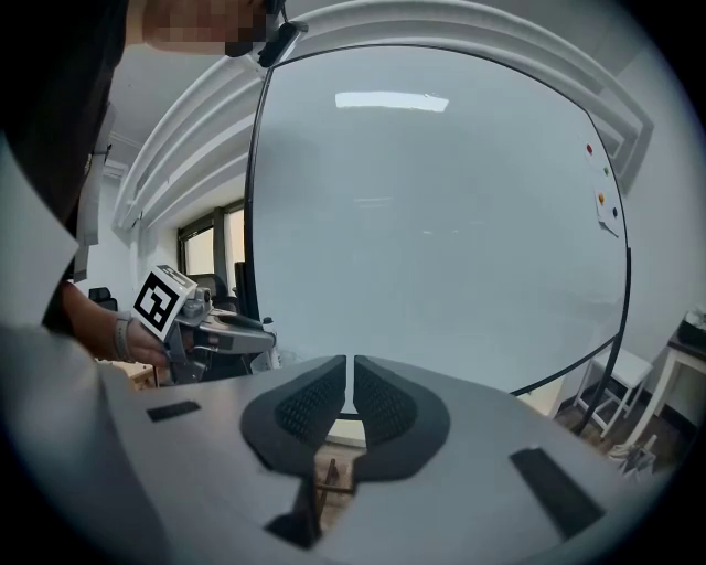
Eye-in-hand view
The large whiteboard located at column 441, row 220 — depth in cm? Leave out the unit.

24.2

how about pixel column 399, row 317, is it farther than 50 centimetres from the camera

No

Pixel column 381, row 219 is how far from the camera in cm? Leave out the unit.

25.4

